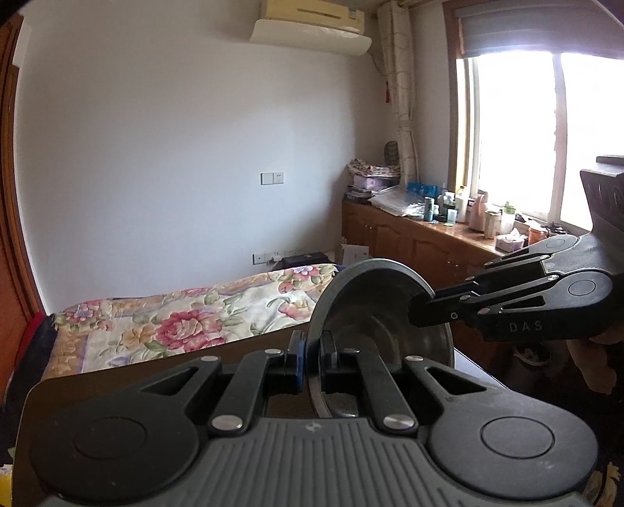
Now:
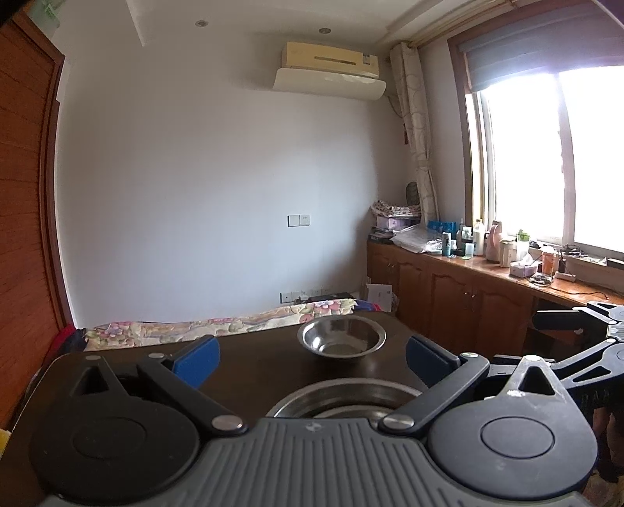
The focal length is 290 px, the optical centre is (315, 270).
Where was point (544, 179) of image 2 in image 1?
[533, 154]
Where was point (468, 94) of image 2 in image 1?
[459, 59]
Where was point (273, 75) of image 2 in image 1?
[251, 27]
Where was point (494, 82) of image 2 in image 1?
[489, 51]
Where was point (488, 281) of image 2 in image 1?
[472, 252]
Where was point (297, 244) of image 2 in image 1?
[270, 203]
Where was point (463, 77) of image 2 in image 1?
[456, 41]
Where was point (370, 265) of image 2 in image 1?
[345, 225]
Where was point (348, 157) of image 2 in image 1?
[326, 113]
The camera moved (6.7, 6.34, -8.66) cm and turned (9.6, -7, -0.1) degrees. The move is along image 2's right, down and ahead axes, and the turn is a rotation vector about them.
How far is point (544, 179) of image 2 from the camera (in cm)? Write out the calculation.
Match in image 1: (533, 154)
Lens distortion: too large to triangulate
Estimated depth ≈ 126.4 cm
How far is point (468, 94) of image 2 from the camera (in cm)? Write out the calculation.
Match in image 1: (459, 59)
Lens distortion: too large to triangulate
Estimated depth ≈ 153.1 cm
